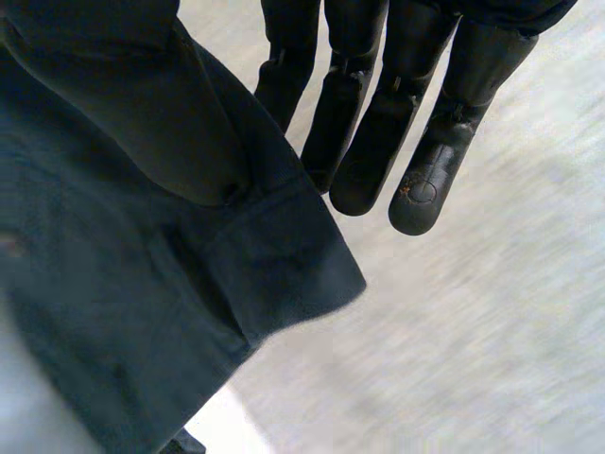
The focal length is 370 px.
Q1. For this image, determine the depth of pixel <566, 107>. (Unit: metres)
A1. The camera sees pixel <566, 107> at a depth of 0.50 metres.

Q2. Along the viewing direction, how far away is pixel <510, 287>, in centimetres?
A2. From the viewpoint of this photo, pixel <510, 287> is 49 centimetres away.

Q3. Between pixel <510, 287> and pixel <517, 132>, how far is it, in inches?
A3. Taking depth into account, pixel <517, 132> and pixel <510, 287> are 8 inches apart.

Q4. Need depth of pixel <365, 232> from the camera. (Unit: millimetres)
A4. The camera sees pixel <365, 232> at a depth of 538 millimetres.

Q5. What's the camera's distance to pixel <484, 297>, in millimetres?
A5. Measured from the camera, pixel <484, 297> is 498 millimetres away.

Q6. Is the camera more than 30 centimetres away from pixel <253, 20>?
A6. Yep.

